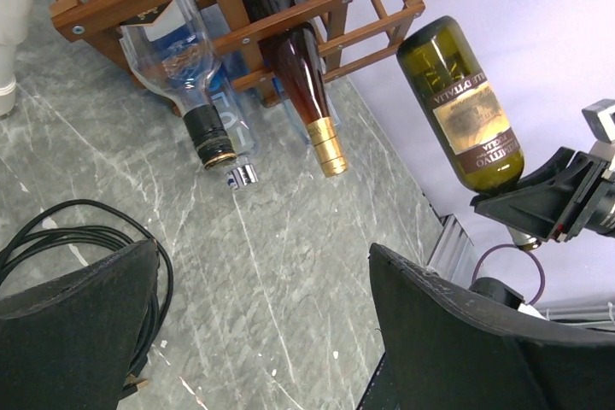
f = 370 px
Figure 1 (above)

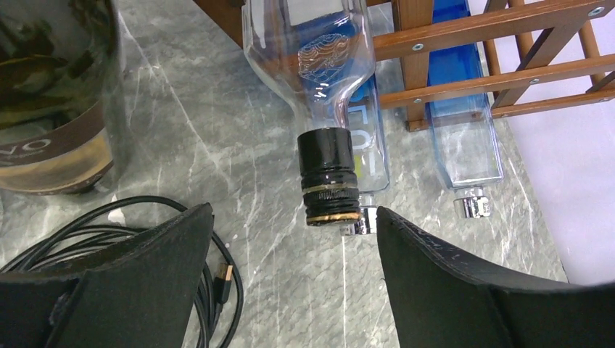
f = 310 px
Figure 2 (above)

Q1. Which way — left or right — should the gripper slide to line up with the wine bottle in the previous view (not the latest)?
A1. right

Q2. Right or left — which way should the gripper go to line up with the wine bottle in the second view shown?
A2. left

